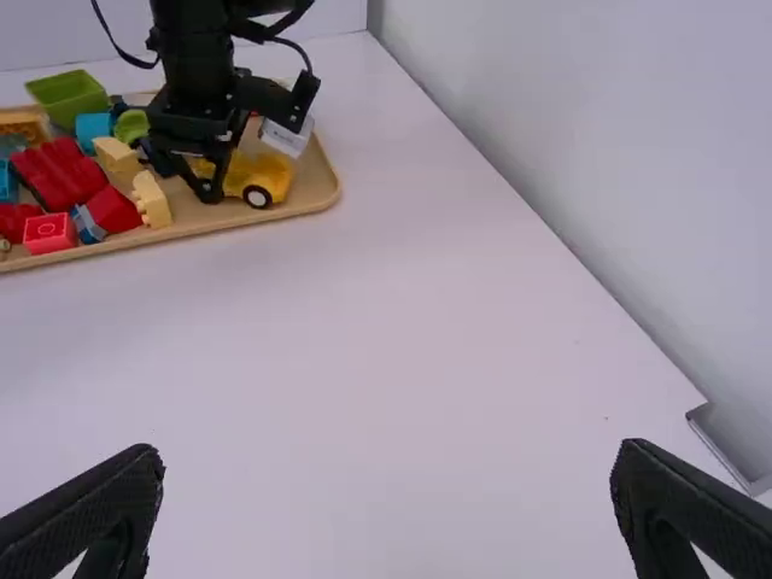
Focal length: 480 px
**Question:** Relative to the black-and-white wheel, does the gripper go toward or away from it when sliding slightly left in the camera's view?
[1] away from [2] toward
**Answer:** 2

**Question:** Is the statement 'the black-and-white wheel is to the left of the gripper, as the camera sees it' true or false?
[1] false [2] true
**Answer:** 2

